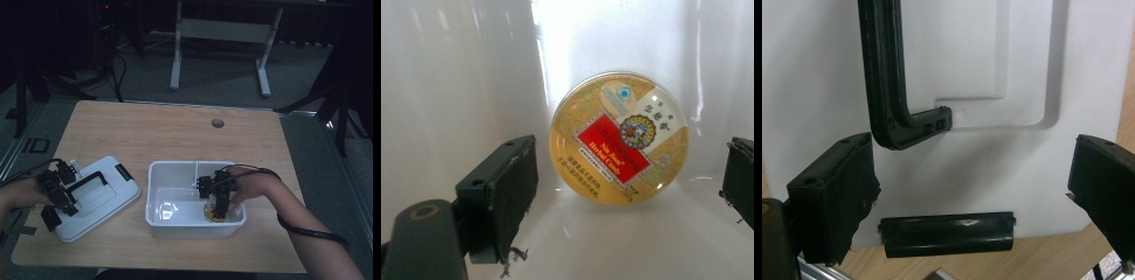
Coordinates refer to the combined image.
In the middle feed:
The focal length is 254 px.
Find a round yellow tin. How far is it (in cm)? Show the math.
Location: (619, 137)
Edge pixels: (550, 138), (688, 138)
Apparent size = 688 - 550 = 138 px
Real size ≈ 6.7 cm
Distance from the camera = focal length × real size / apparent size = 254 × 6.7 / 138 = 12.3 cm
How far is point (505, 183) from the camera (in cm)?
7.3
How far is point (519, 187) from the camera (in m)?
0.083
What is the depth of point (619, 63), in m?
0.139
